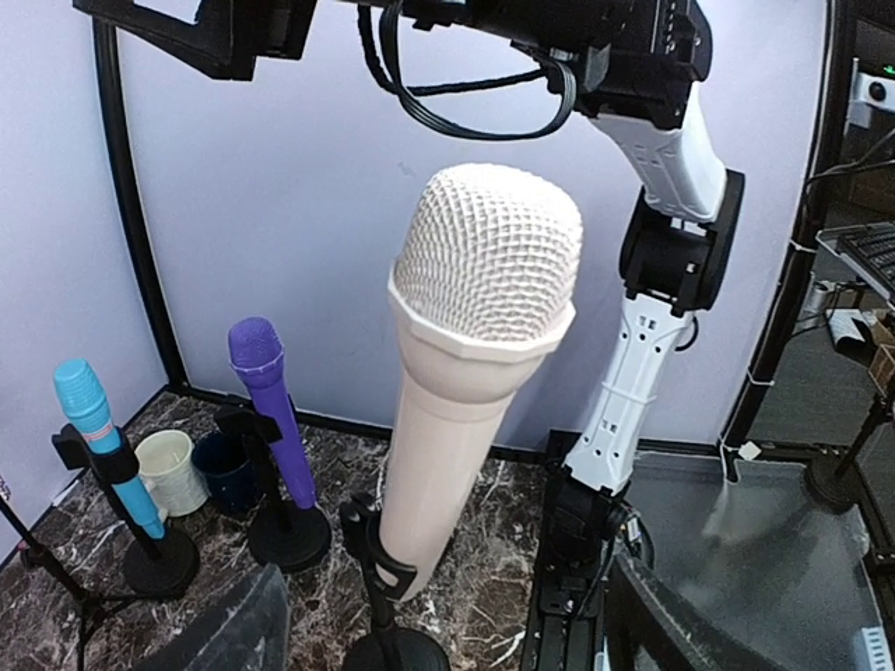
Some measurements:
Query: How big is the gap between the gripper tips and the microphone at <256, 350>? In millimeters, please. Roughly is fine. Format: JSON
Result: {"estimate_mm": 331}
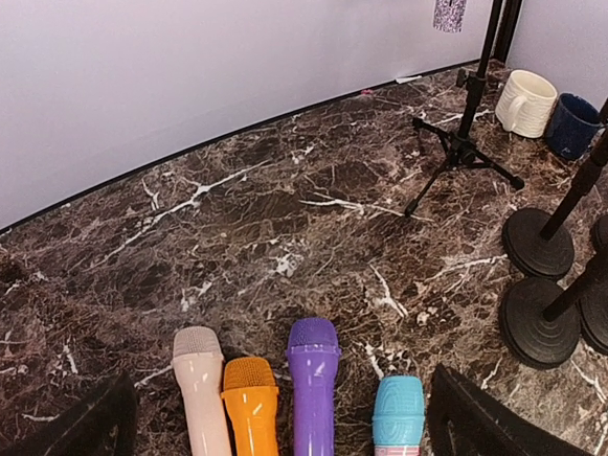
Query: How big is the gap between the gripper tips and the teal toy microphone at <399, 419>? In millimeters, please. Roughly is fine. Format: JSON
Result: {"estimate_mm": 210}
